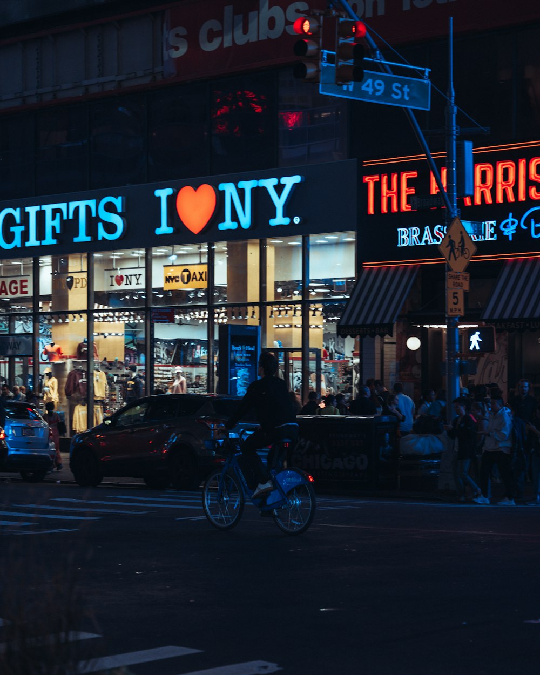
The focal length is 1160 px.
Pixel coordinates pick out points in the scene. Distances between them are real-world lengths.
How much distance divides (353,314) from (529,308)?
424 cm

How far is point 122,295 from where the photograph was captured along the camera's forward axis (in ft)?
103

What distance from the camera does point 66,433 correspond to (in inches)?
1287

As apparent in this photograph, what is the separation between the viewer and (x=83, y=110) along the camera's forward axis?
106ft

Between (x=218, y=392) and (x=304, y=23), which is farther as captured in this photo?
(x=218, y=392)

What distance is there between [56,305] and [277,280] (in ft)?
24.9

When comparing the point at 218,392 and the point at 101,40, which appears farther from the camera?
the point at 101,40

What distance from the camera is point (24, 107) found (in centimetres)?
3334

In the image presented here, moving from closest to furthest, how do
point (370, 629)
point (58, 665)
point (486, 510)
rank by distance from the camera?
point (58, 665) → point (370, 629) → point (486, 510)

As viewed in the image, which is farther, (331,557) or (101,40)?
(101,40)

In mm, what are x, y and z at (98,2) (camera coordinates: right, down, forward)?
(-4671, -9128, 31594)

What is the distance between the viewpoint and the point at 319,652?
660 centimetres

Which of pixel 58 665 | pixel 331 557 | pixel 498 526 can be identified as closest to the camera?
pixel 58 665

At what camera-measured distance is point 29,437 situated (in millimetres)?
22500

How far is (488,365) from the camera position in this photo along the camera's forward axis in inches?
1008

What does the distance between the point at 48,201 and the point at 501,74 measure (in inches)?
539

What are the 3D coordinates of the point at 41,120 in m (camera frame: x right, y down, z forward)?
(-6.57, -6.24, 33.38)

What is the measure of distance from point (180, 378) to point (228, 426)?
17.4 metres

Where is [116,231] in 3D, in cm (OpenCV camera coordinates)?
(-414, -285, 3134)

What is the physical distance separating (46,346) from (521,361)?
14.1m

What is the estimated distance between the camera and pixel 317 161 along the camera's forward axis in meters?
28.0

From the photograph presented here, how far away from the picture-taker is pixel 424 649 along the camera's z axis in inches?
260

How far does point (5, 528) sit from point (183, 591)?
16.5 ft
